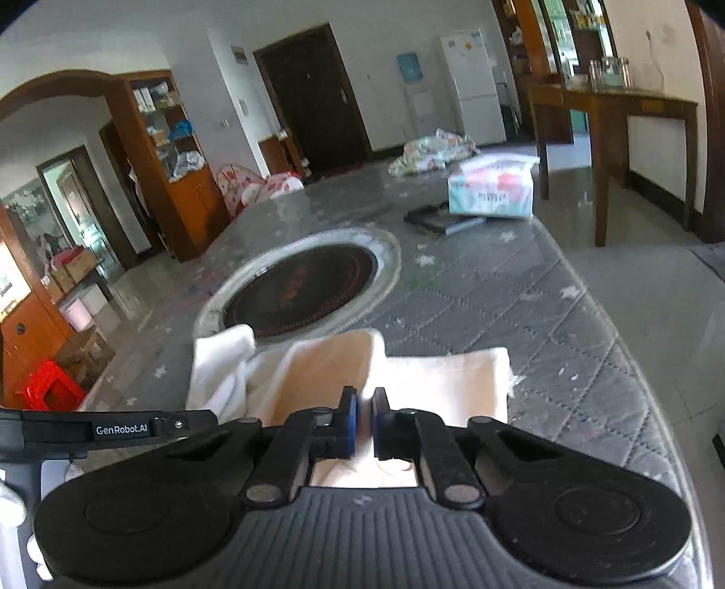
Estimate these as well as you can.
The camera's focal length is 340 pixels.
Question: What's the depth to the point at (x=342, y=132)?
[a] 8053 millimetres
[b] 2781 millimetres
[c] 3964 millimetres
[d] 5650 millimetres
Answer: [c]

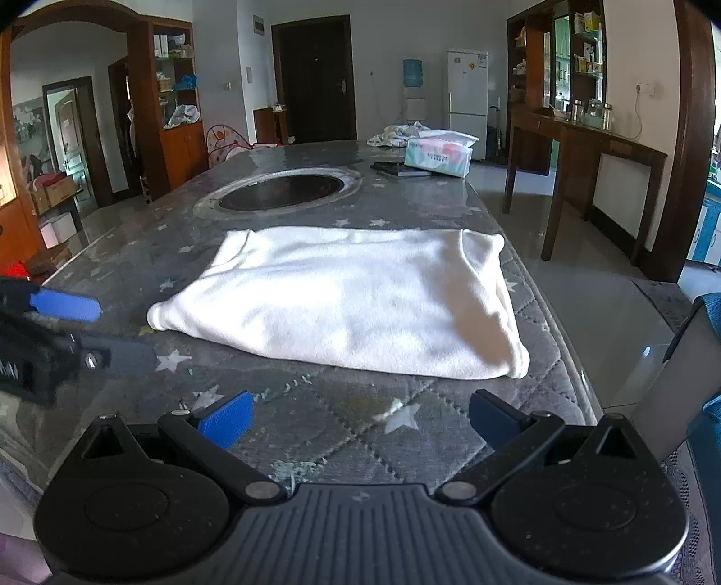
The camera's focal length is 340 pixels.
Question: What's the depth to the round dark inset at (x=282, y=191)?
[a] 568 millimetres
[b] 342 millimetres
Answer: [a]

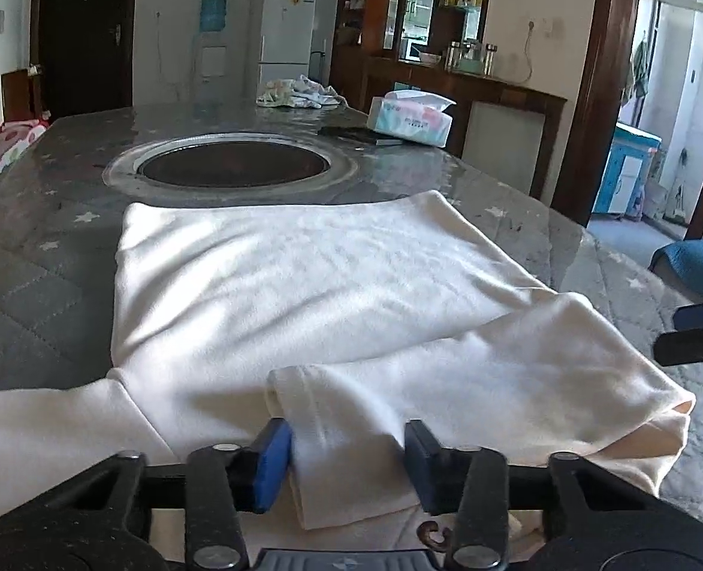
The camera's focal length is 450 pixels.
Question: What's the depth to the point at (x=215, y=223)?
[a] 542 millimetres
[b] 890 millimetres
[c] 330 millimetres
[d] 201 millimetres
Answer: [c]

